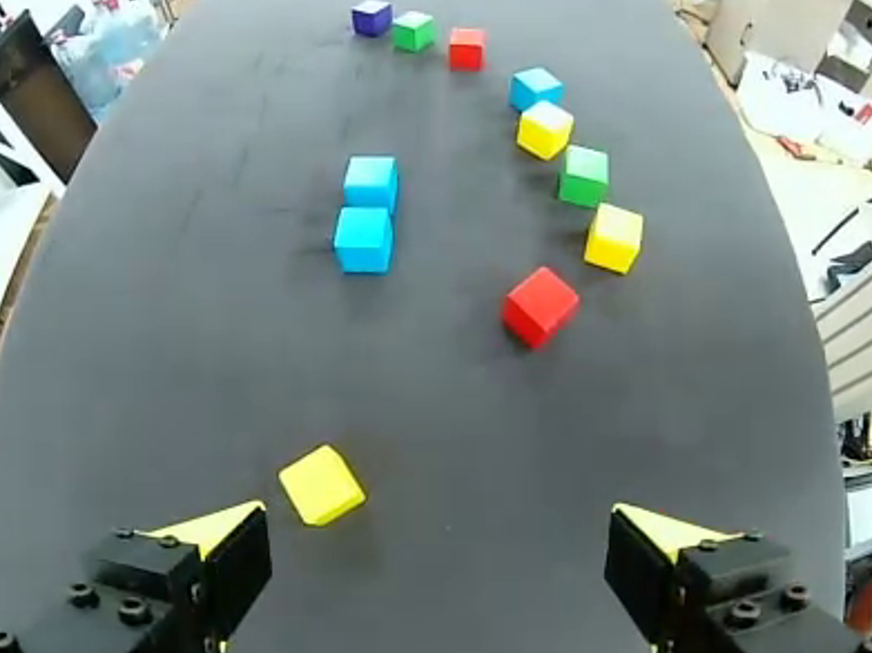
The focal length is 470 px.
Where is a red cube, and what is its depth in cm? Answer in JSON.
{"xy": [540, 301], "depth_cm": 25.9}
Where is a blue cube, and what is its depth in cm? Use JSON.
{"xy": [362, 228], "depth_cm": 28.1}
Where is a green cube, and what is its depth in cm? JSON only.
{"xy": [585, 168], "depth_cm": 29.8}
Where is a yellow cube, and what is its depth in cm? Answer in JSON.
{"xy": [322, 486], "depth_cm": 22.1}
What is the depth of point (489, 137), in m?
0.349
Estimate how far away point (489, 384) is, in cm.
27.0
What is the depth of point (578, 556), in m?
0.229
